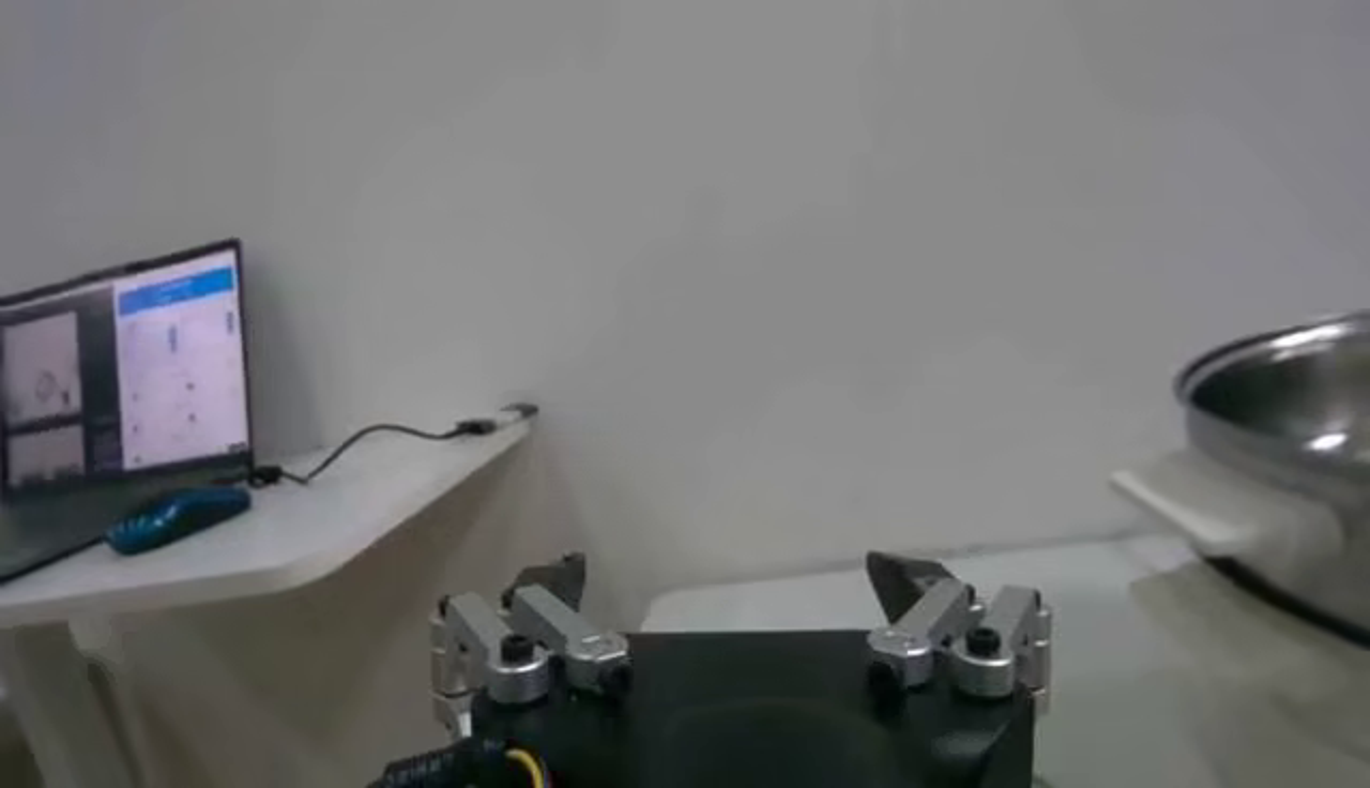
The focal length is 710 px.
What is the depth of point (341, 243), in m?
0.756
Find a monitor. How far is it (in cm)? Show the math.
Position in the image: (120, 341)
Endpoints: (107, 270), (135, 474)
Size in the image = sqrt((135 - 107)^2 + (474 - 270)^2) = 206 px
Real size: about 24.4 cm
Depth = focal length * real size / size in the image = 710 * 24.4 / 206 = 84.1 cm
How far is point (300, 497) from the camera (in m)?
0.587
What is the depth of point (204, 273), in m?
0.775
